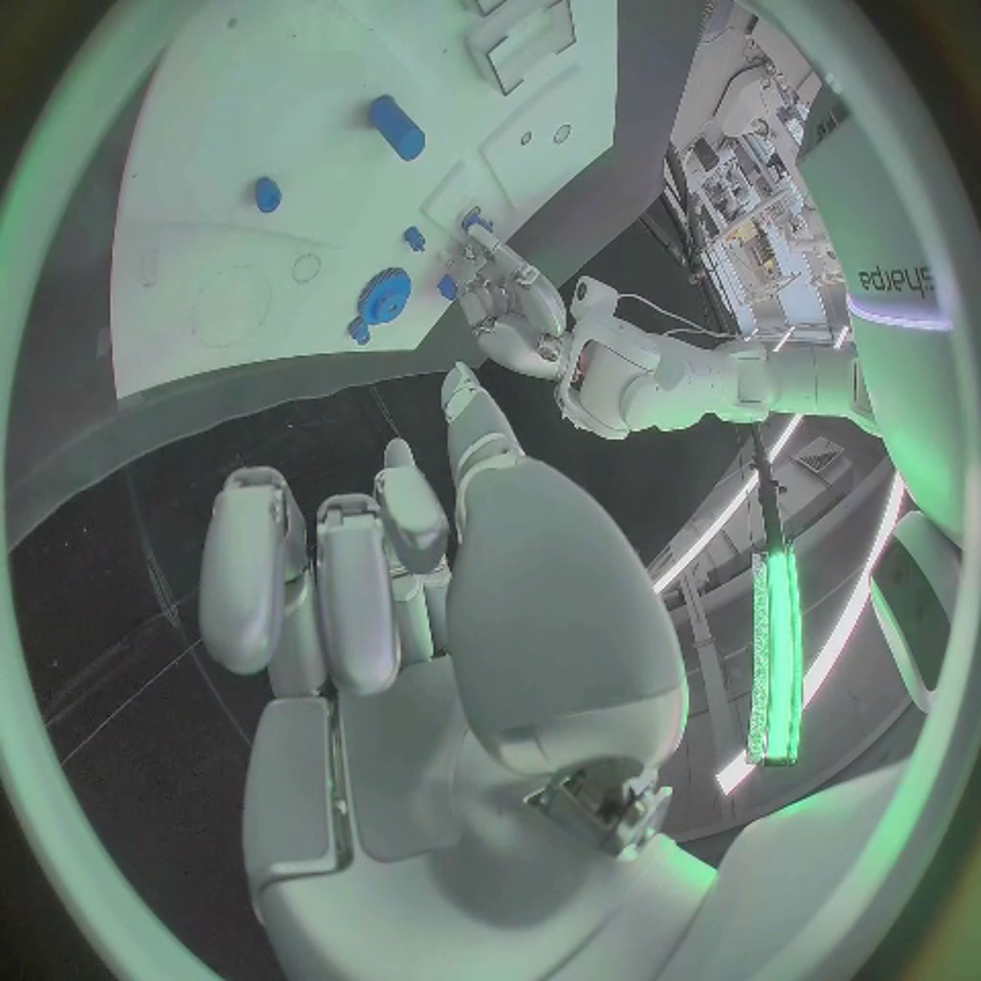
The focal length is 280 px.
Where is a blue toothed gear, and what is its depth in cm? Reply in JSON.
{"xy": [387, 295], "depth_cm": 24.4}
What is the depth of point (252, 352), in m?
0.182
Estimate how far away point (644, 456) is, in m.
1.106
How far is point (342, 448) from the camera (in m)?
0.812
